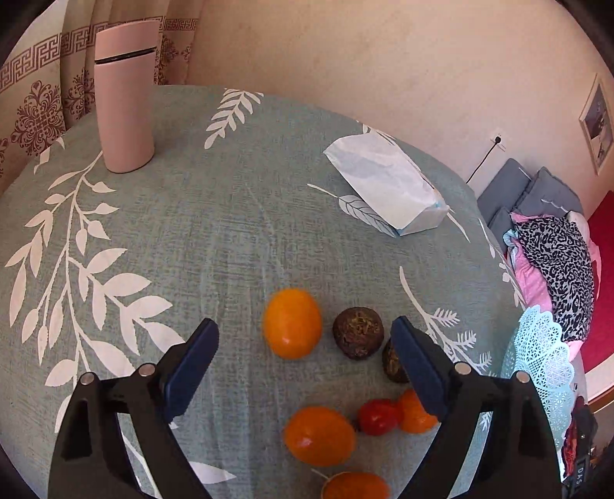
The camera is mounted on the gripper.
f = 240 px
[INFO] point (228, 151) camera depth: 254 mm
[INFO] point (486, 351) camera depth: 202 mm
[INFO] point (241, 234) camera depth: 191 mm
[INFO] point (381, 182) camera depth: 238 mm
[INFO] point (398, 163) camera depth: 236 mm
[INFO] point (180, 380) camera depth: 68 mm
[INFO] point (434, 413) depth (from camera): 61 mm
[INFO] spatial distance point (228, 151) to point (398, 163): 195 mm
